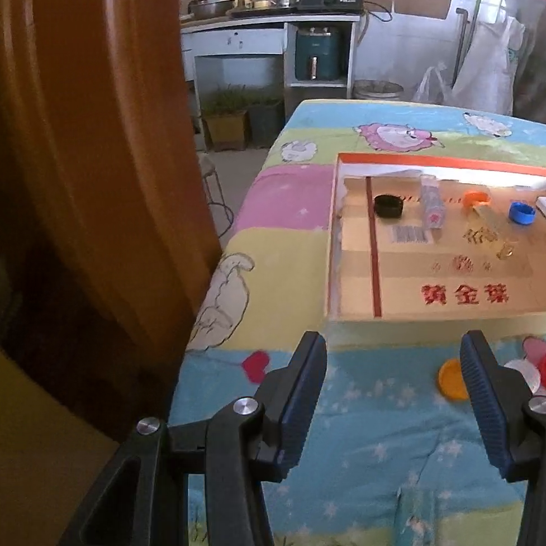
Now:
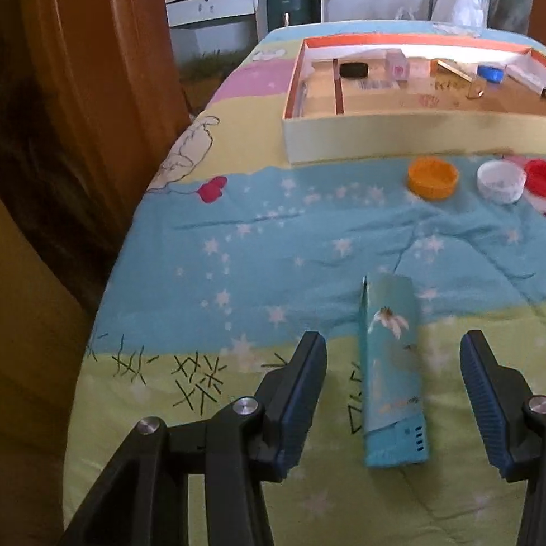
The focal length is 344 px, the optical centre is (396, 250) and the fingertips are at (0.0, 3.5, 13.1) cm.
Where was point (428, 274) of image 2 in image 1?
[447, 476]
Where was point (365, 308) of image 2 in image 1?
[399, 514]
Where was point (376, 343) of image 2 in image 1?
[406, 541]
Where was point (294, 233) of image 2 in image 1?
[339, 434]
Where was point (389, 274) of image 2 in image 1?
[417, 481]
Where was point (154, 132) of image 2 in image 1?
[183, 264]
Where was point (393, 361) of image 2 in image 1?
out of view
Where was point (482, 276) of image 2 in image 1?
[487, 478]
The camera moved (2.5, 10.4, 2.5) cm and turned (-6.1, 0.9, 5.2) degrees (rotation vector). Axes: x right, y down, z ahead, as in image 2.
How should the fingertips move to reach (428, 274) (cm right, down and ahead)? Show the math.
Same point in image 1: (447, 476)
Lens distortion: too large to triangulate
Depth by eye ~ 16.4 cm
Right of the camera = (x - centre x) * depth / focal length = (428 - 396) * 16.4 / 344 = 1.5 cm
Down from the camera = (y - centre y) * depth / focal length = (274 - 250) * 16.4 / 344 = 1.1 cm
Offset = (right, down, depth) - fingertips = (1.5, 1.1, 16.4) - (0.0, 3.5, 13.1) = (1.5, -2.4, 3.3) cm
Would the fingertips close on that exact spot? no
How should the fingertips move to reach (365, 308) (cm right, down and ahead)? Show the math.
Same point in image 1: (399, 514)
Lens distortion: too large to triangulate
Depth by eye ~ 13.9 cm
Right of the camera = (x - centre x) * depth / focal length = (365 - 396) * 13.9 / 344 = -1.3 cm
Down from the camera = (y - centre y) * depth / focal length = (308 - 250) * 13.9 / 344 = 2.3 cm
Offset = (right, down, depth) - fingertips = (-1.3, 2.3, 13.9) - (0.0, 3.5, 13.1) = (-1.3, -1.2, 0.8) cm
Would the fingertips close on that exact spot? maybe
